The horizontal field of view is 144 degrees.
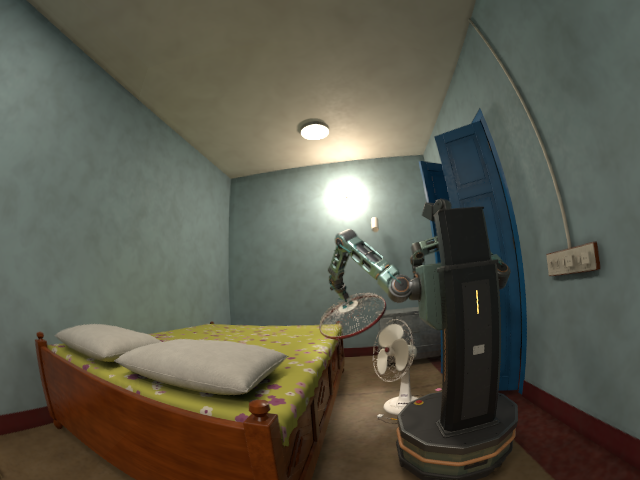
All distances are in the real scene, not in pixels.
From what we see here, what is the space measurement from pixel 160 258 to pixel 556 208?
297.4 centimetres

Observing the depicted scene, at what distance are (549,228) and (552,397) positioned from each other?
0.939 meters

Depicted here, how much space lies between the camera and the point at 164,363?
0.684m

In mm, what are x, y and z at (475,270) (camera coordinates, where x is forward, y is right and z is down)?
(779, 549, 108)

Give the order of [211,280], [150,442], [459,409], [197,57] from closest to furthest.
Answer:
1. [150,442]
2. [459,409]
3. [197,57]
4. [211,280]

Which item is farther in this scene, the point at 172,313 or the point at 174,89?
the point at 172,313

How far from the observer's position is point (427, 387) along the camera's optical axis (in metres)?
1.667

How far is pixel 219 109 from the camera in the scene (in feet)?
6.983

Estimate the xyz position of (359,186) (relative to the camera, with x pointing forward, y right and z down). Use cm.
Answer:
(331.6, 52.7, -71.3)

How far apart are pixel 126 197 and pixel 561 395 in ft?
10.669

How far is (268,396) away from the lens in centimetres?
70.4

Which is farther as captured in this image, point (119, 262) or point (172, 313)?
point (172, 313)

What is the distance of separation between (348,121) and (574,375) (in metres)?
2.847

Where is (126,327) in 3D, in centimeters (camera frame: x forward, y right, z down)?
(153.4, -154.1, 69.7)

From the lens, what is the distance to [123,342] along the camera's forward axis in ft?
2.840

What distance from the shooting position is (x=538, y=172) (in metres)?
0.994

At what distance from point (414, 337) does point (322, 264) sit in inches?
56.78

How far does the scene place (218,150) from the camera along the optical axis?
285.7cm

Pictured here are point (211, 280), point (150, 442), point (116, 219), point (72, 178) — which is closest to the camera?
point (150, 442)

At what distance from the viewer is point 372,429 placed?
118.5cm

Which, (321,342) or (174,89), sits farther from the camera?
(174,89)

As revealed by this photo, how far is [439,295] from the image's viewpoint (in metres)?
0.907

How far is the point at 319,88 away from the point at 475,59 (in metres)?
1.355
